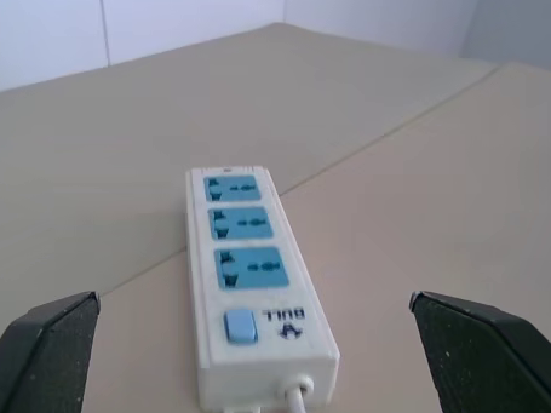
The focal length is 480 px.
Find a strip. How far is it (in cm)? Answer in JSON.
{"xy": [256, 282], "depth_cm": 22.3}
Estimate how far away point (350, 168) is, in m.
0.395
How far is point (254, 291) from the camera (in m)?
0.219
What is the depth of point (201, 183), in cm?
29.9
